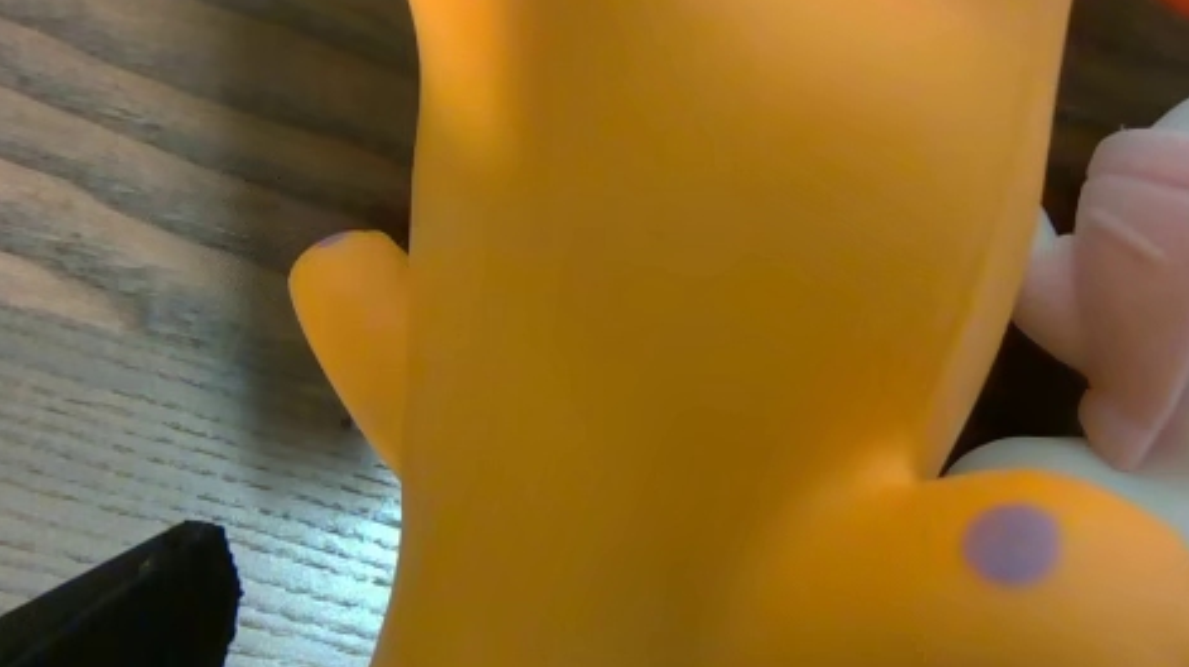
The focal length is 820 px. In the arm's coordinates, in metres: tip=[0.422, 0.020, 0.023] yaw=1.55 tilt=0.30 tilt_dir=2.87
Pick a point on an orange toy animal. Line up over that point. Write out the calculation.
Orange toy animal: pixel (657, 365)
Where the gripper would land: (601, 570)
Gap right in the picture ≈ 0.003 m
Gap up in the picture ≈ 0.029 m
Picture right, in the arm's axes = (cos(yaw), sin(yaw)) = (cos(1.55), sin(1.55)) = (0.021, 1.000)
Picture up, in the arm's axes = (-sin(yaw), cos(yaw)) = (-1.000, 0.021)
Move = gap right * picture right + gap up * picture up = 0.003 * (0.021, 1.000) + 0.029 * (-1.000, 0.021) = (-0.029, 0.004) m
Target = tip + move = (0.422, 0.020) + (-0.029, 0.004) = (0.393, 0.024) m
Distance to move = sqrt((-0.029)^2 + 0.004^2) = 0.029 m
Lined up already (within 0.02 m)? 0.029 >= 0.02, so no
